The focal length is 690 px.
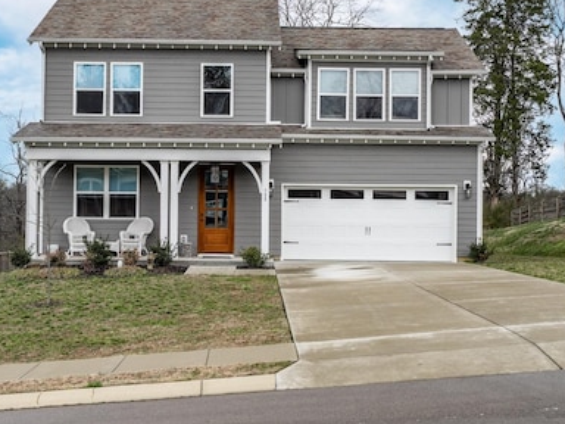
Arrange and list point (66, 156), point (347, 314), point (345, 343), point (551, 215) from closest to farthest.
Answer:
point (345, 343) < point (347, 314) < point (66, 156) < point (551, 215)

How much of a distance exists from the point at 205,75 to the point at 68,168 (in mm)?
4521

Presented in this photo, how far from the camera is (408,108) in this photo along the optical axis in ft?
64.1

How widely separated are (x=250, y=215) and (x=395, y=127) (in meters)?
4.76

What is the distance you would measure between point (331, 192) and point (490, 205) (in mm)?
22902

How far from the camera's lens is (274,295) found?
42.5 ft

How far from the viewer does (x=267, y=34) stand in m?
18.8

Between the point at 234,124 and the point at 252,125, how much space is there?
1.66ft

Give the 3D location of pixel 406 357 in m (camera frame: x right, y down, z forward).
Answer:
(1.45, 1.69, 8.26)

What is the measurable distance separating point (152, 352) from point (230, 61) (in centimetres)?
1152

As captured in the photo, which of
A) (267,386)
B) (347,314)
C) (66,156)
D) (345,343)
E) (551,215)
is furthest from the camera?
(551,215)

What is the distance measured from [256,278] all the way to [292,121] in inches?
239

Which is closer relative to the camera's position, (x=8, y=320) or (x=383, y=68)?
(x=8, y=320)

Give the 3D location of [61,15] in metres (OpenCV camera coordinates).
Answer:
(-6.37, -5.65, 19.34)

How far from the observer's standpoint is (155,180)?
18.2 m

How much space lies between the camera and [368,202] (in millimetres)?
19092

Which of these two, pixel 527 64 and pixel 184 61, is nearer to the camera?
pixel 184 61

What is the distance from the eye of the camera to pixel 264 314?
11.1 metres

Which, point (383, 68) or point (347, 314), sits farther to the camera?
point (383, 68)

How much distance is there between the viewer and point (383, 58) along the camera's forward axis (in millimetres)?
19315

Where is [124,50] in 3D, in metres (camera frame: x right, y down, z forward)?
(-4.37, -4.45, 18.70)

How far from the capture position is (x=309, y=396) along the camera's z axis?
276 inches

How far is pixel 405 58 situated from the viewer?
19.3 m
